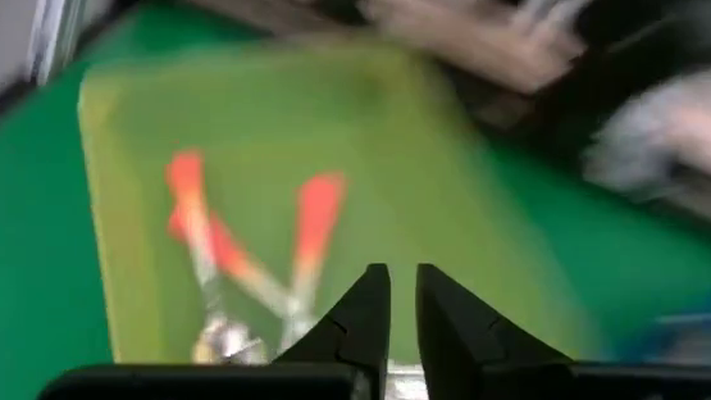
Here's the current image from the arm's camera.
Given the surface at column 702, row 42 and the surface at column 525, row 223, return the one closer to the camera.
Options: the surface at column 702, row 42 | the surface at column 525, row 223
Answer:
the surface at column 702, row 42
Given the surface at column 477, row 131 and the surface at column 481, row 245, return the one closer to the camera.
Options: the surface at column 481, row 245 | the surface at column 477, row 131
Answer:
the surface at column 481, row 245
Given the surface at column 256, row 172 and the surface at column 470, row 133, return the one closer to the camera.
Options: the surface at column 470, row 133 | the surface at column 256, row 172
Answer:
the surface at column 256, row 172
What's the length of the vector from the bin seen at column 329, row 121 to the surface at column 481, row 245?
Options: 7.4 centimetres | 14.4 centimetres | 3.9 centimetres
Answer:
14.4 centimetres
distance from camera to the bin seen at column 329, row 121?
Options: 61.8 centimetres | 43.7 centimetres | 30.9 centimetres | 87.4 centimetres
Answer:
30.9 centimetres
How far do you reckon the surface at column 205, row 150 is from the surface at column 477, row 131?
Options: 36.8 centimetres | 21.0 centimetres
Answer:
21.0 centimetres
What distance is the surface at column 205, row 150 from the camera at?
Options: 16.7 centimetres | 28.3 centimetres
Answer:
28.3 centimetres
